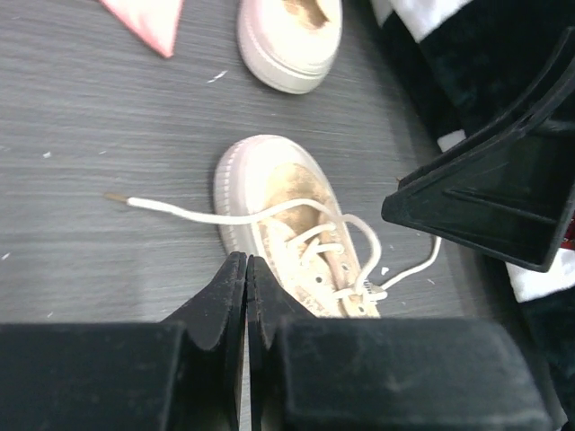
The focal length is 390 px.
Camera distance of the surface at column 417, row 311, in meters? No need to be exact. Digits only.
0.40
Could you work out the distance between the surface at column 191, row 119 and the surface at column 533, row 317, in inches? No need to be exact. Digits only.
15
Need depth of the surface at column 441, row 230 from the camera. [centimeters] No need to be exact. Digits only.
21
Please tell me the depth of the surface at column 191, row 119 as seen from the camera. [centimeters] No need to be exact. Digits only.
32
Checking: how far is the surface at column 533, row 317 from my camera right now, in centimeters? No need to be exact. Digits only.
39
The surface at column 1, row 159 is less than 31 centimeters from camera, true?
yes
